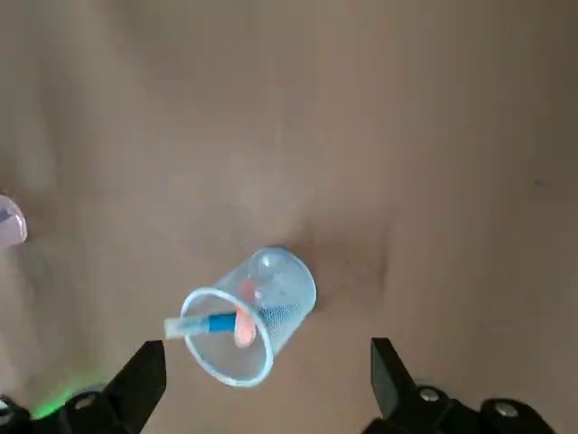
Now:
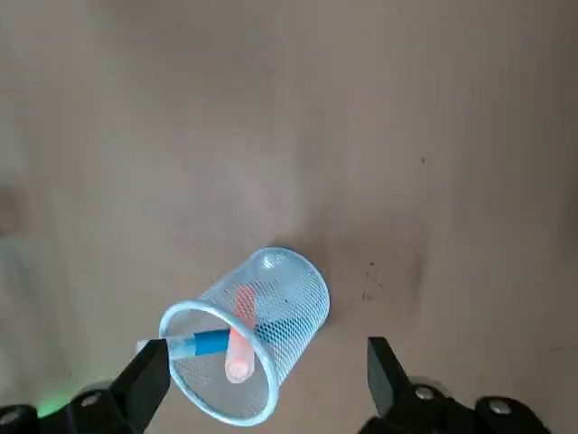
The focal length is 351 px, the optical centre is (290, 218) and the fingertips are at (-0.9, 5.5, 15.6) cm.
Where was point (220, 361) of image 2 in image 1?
[228, 337]
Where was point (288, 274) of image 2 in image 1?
[283, 271]
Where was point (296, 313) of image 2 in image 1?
[289, 302]
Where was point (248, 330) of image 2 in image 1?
[251, 310]
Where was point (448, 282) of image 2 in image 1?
[407, 274]
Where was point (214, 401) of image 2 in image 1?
[222, 368]
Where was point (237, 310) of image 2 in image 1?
[242, 295]
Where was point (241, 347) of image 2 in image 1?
[246, 323]
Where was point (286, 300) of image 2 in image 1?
[281, 292]
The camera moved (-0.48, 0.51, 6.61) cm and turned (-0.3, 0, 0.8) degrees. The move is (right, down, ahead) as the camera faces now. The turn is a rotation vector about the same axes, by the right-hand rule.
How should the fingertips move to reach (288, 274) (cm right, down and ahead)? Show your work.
Same point in image 1: (283, 271)
Lens distortion: small
With the camera's turn undone = (283, 271) rotated by (0.3, 0, -0.8) degrees = (284, 269)
Shift in y = 269 - 274 = -5 px, too small to triangulate
Depth: about 25.4 cm
Right of the camera = (x - centre x) * depth / focal length = (288 - 290) * 25.4 / 351 = -0.1 cm
Down from the camera = (y - centre y) * depth / focal length = (274 - 218) * 25.4 / 351 = 4.1 cm
Offset = (right, down, depth) - fingertips = (-0.1, 4.1, 25.4) - (-0.9, 5.5, 15.6) = (0.8, -1.4, 9.8) cm
Between the fingers? no
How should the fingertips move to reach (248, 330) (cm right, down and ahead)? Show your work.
Same point in image 1: (251, 310)
Lens distortion: small
With the camera's turn undone = (251, 310) rotated by (0.3, 0, -0.8) degrees = (252, 309)
Shift in y = 309 - 330 = -21 px
Pixels from centre = 309 - 218 = 91 px
Depth = (focal length * move down - pixels from centre * move ahead) / shift = (351 * 0.51 - 91 * 6.61) / (-21) = (179.01 - 601.51) / (-21) = -422.5 / (-21) = 20.1 cm
Right of the camera = (x - centre x) * depth / focal length = (248 - 290) * 20.1 / 351 = -2.4 cm
Down from the camera = (y - centre y) * depth / focal length = (330 - 218) * 20.1 / 351 = 6.4 cm
Offset = (right, down, depth) - fingertips = (-2.4, 6.4, 20.1) - (-0.9, 5.5, 15.6) = (-1.5, 0.9, 4.5) cm
Between the fingers? no
